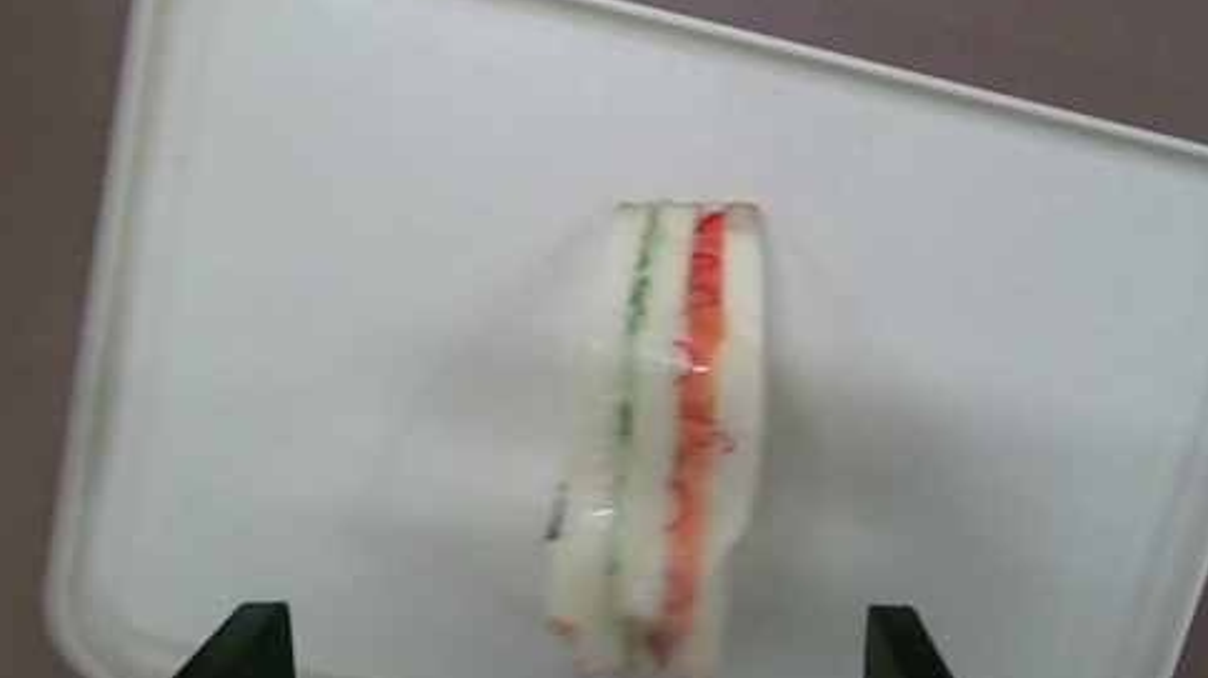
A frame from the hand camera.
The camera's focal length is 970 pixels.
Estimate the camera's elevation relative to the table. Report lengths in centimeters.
31.8 centimetres
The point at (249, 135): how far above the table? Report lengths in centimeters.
0.0 centimetres
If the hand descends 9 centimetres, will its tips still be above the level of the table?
yes
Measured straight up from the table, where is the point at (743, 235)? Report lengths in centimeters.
1.8 centimetres
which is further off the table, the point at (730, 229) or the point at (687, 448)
the point at (687, 448)
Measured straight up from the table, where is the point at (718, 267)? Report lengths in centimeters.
3.0 centimetres
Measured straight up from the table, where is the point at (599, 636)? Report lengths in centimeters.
9.4 centimetres
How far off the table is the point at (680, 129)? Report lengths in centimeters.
0.0 centimetres
